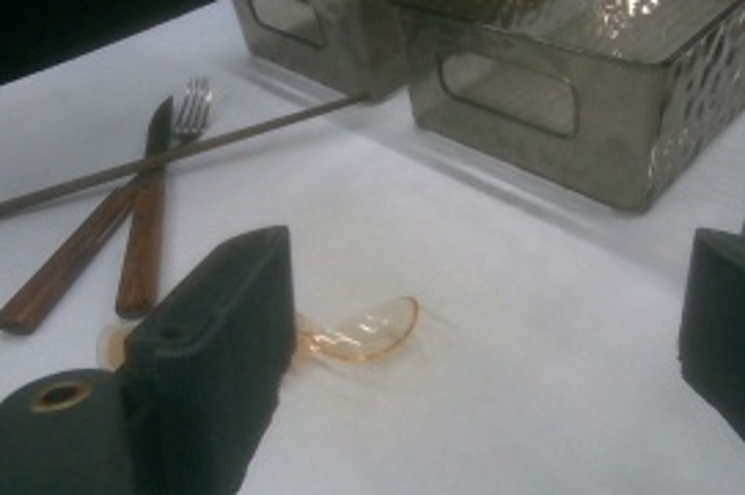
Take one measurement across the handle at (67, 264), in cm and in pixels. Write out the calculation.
Actual size ≈ 9.2 cm
Endpoints: (7, 330), (133, 195)
Size in pixels = √((133 - 7)² + (330 - 195)²) = 185 px
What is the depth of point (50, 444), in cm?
5.5
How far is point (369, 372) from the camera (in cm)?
23.0
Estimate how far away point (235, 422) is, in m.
0.073
